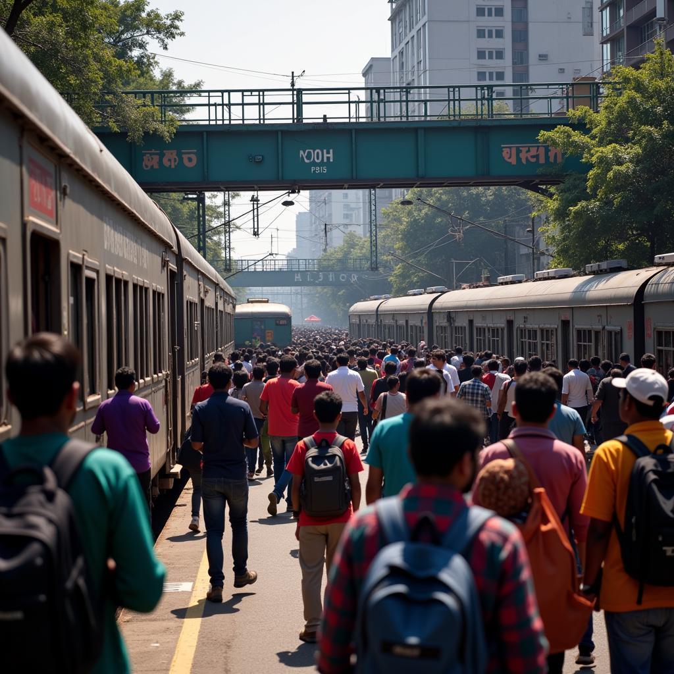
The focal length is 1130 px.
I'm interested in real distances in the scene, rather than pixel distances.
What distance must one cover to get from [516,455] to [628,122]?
79.1ft

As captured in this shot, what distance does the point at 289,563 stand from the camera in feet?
33.1

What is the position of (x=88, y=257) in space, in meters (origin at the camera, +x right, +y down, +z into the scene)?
(-1.58, -0.51, 7.19)

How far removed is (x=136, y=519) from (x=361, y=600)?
742 millimetres

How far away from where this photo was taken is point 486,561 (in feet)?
9.45

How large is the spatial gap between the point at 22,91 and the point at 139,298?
555 centimetres

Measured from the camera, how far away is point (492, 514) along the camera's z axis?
3.02 m

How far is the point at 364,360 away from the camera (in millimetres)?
18734

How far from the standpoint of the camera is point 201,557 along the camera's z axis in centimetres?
1045

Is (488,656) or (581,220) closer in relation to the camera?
(488,656)

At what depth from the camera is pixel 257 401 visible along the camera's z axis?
50.0ft

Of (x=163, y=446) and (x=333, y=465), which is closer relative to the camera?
(x=333, y=465)

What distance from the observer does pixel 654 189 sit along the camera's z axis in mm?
26391

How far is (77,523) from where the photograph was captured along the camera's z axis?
3107 mm

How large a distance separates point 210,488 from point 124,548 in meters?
5.59

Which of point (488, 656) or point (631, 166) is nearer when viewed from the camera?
point (488, 656)

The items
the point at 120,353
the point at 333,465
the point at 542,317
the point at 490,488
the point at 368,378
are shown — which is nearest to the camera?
the point at 490,488

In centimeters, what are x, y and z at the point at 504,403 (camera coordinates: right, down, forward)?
(225, 90, 1515)

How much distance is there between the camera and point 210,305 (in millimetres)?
24438

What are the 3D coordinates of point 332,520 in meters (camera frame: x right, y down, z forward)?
(-0.03, 1.18, 7.24)

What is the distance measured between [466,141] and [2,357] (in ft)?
82.0

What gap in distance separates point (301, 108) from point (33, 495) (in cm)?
2618

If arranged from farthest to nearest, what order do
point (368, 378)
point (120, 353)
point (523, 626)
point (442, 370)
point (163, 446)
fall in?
1. point (368, 378)
2. point (442, 370)
3. point (163, 446)
4. point (120, 353)
5. point (523, 626)
